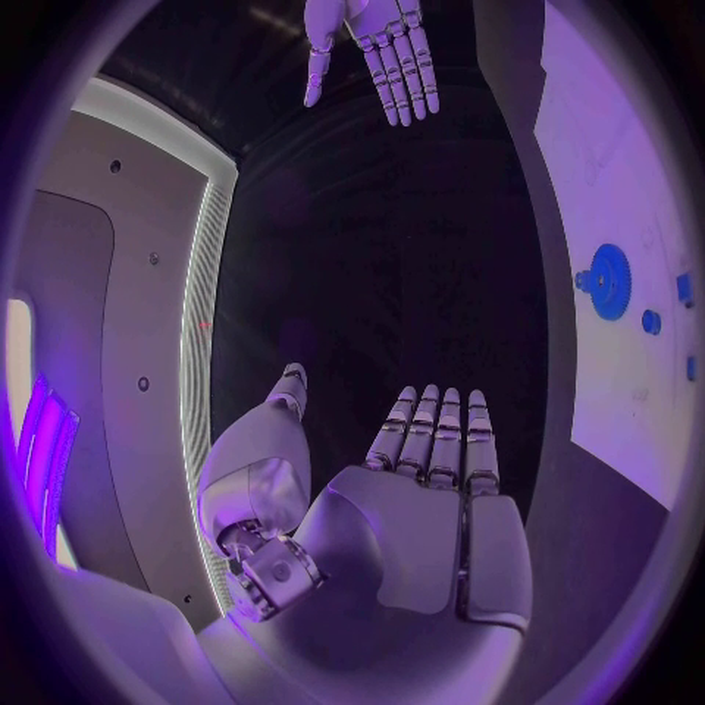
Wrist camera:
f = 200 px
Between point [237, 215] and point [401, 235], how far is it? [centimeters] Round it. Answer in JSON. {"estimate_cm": 110}
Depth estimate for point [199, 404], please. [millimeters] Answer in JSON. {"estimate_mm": 1125}
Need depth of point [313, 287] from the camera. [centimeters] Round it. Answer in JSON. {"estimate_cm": 71}
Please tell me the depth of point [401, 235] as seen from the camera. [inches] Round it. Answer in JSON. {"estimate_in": 22}
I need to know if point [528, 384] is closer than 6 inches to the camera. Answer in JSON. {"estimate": false}
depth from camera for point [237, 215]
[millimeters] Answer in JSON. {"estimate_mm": 1034}
